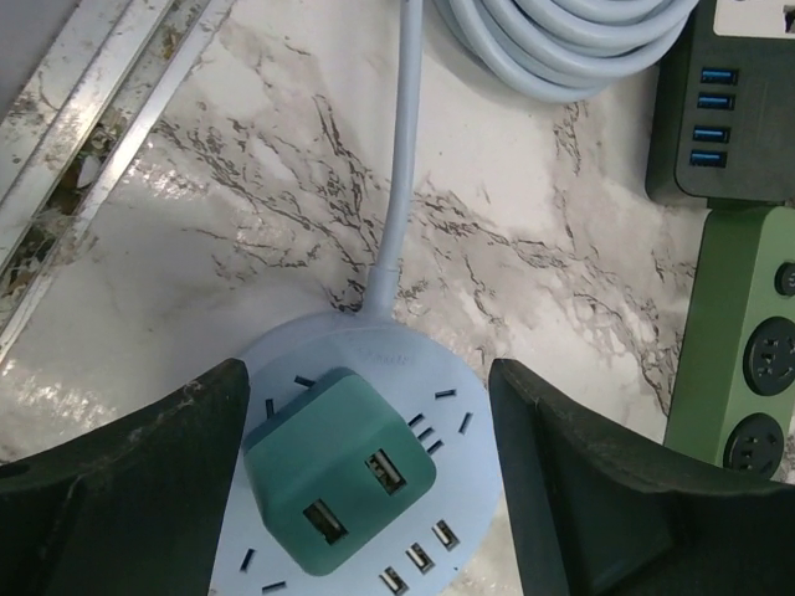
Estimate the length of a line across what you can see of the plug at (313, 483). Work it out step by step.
True size ≈ 3.9 cm
Endpoints: (265, 524), (397, 414)
Apparent size = √((397 - 265)² + (524 - 414)²) = 172 px
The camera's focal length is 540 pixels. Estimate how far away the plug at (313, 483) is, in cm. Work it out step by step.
Distance from the camera = focal length × true size / apparent size = 540 × 3.9 / 172 = 12.2 cm
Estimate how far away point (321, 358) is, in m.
0.166
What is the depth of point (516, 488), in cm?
12.4
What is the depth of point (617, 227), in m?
0.237
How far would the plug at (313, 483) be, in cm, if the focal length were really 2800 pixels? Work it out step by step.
Distance from the camera = focal length × true size / apparent size = 2800 × 3.9 / 172 = 63.5 cm
